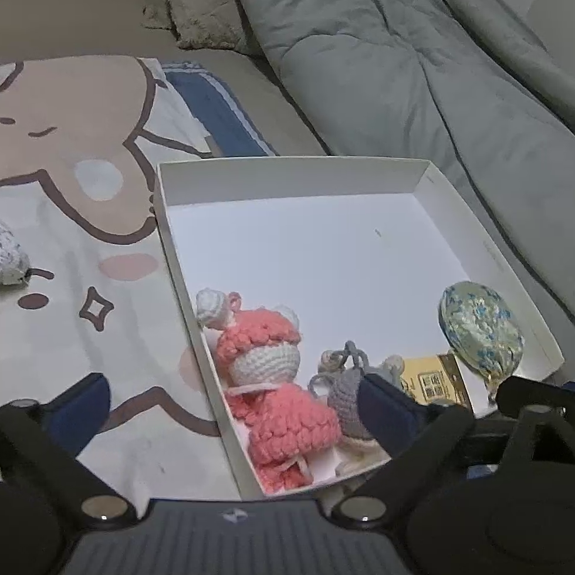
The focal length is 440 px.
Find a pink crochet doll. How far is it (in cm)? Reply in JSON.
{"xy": [270, 378], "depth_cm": 26.4}
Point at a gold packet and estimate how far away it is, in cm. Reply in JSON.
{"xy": [437, 378], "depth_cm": 30.3}
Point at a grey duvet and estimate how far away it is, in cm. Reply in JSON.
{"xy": [440, 44], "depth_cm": 53.8}
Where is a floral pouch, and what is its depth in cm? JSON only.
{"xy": [479, 328], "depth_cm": 33.6}
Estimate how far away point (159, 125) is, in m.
0.46
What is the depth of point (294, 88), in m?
0.60
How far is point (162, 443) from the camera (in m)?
0.26
